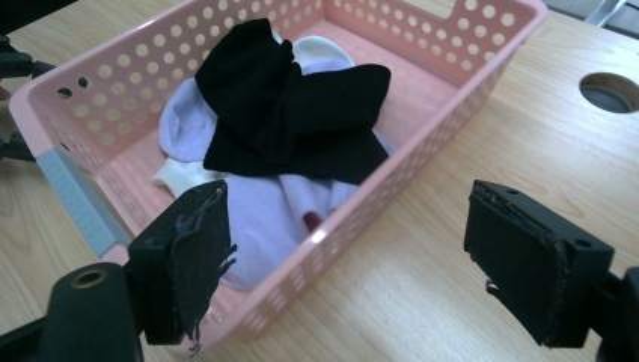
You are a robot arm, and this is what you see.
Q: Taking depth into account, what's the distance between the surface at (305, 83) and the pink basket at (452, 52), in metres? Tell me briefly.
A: From the surface at (305, 83) to the pink basket at (452, 52) it is 0.130 metres.
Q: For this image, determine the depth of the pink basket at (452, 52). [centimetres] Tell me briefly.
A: The camera sees the pink basket at (452, 52) at a depth of 27.7 centimetres.
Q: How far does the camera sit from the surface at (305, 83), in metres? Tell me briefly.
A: Looking through the camera, the surface at (305, 83) is about 0.260 metres away.
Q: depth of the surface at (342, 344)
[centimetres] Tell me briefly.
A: The surface at (342, 344) sits 19.4 centimetres from the camera.
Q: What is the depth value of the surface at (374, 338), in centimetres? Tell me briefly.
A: Seen from the camera, the surface at (374, 338) lies at a depth of 19.5 centimetres.
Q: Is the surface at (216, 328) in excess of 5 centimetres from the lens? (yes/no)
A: yes
